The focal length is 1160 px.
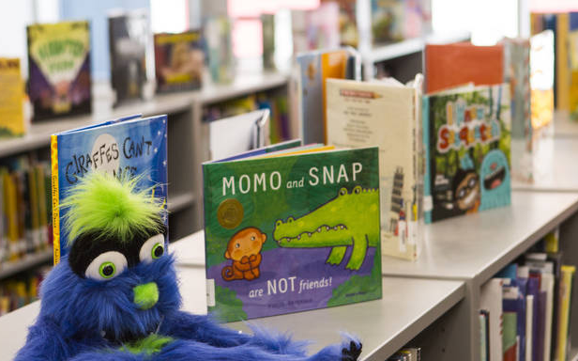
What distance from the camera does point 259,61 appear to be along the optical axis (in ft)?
19.5

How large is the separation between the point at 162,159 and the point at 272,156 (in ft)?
0.57

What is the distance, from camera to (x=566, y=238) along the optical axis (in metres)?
2.68

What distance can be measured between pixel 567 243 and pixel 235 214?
123 cm

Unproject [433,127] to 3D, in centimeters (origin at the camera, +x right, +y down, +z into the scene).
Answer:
(30, -11, 237)

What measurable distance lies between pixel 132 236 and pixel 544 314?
1.14m

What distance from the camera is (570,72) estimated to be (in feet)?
12.0

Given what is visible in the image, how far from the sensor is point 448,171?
2.42 m

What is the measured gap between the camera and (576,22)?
3.52m

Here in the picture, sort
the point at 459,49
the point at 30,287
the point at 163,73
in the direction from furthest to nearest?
the point at 163,73
the point at 30,287
the point at 459,49

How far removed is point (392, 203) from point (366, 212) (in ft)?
0.96

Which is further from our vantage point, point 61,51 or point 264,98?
point 264,98

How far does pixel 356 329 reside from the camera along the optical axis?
169 centimetres

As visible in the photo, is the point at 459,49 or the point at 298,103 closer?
the point at 298,103

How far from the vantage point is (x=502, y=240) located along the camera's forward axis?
2.24 metres

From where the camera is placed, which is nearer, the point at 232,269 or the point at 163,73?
the point at 232,269

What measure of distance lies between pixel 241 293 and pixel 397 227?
478mm

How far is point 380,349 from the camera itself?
1.59 meters

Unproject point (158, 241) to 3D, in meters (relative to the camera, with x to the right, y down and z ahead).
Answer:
(-0.17, 0.08, 1.48)

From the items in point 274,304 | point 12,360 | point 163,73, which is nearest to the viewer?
point 12,360

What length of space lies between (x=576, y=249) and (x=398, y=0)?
3.38m

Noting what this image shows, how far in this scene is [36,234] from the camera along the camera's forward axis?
375 cm

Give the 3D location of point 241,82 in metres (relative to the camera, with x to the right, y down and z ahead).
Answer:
(-0.20, -0.42, 4.98)
